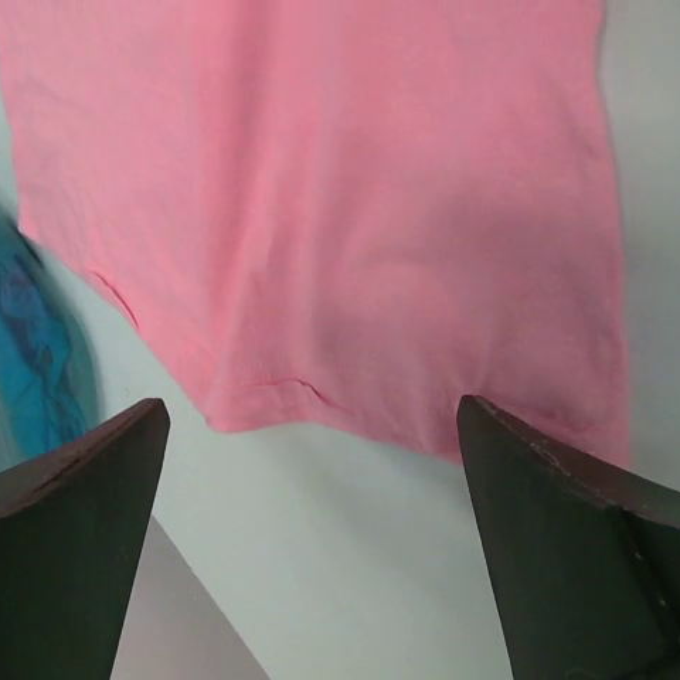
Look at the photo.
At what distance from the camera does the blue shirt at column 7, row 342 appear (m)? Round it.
0.45 m.
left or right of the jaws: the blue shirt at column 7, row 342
Left.
